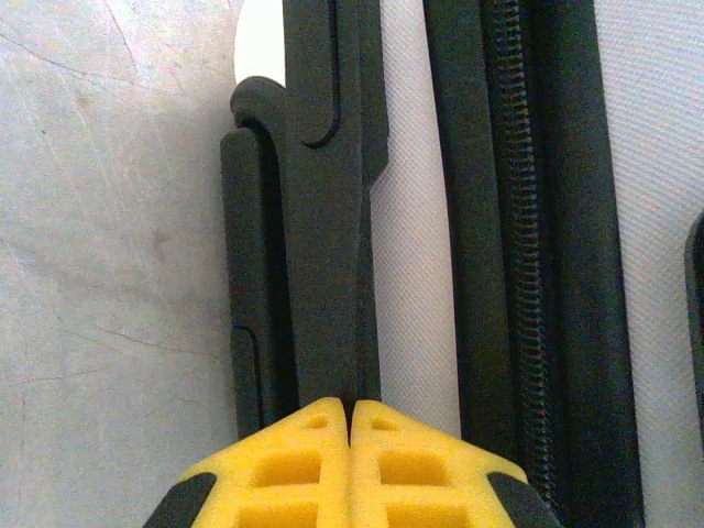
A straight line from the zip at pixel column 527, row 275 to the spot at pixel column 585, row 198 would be 18 millimeters long.
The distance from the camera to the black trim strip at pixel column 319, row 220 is 99 millimeters.
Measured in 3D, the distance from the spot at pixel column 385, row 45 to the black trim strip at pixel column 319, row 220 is 43 millimeters.
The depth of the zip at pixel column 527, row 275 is 88 millimeters.
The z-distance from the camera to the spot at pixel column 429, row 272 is 97 millimeters.
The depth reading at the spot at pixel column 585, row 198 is 83 millimeters.
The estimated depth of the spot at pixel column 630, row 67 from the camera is 78 millimeters.
